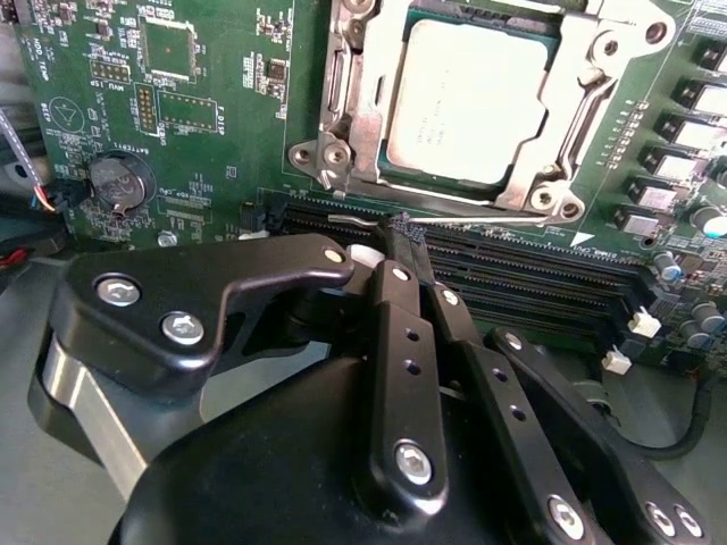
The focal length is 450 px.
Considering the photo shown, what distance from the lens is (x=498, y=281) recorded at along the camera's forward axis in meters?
0.172

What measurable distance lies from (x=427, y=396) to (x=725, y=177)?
0.432 ft

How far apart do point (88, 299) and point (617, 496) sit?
0.322ft

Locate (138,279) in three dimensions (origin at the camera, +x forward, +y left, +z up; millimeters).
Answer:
(77, 39, -2)

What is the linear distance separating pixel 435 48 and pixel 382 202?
54mm

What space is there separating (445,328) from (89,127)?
143 mm

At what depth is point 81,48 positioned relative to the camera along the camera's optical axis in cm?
14.3

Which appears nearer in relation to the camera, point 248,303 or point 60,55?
point 248,303

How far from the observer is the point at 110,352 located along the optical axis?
2.66 inches

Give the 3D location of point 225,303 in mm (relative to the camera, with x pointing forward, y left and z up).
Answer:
(82, 25, -6)

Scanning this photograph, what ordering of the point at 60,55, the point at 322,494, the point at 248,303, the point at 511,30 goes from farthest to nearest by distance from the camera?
1. the point at 60,55
2. the point at 511,30
3. the point at 248,303
4. the point at 322,494

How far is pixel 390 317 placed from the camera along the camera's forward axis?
0.317ft

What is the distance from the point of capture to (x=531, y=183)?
144 millimetres

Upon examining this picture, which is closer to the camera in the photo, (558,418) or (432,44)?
(558,418)

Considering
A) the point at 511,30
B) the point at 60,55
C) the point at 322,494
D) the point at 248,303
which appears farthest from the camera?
the point at 60,55

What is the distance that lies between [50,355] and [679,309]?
20.2 centimetres

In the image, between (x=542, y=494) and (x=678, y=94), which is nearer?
(x=542, y=494)

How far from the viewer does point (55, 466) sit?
123 mm

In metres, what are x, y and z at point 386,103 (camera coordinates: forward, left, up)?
(0.135, -0.007, 0.050)

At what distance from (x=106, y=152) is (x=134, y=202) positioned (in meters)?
0.020

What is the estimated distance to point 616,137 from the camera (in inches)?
5.50

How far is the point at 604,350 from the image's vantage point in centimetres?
17.5

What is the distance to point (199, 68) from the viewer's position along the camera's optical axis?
0.142m
